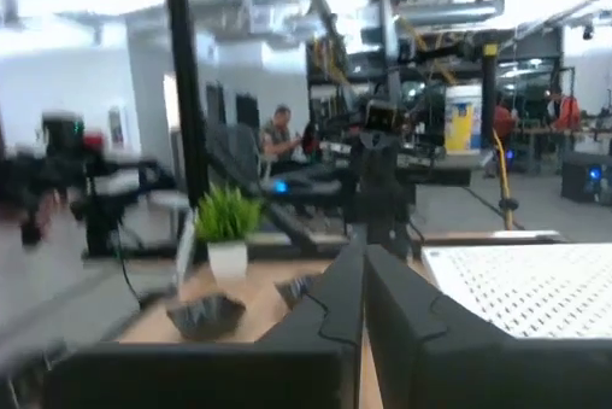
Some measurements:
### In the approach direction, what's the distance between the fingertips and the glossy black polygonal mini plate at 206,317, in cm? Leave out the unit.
31.2

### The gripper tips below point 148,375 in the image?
No

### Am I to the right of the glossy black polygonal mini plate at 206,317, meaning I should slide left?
Yes

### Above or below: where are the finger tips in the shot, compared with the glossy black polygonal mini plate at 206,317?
Above

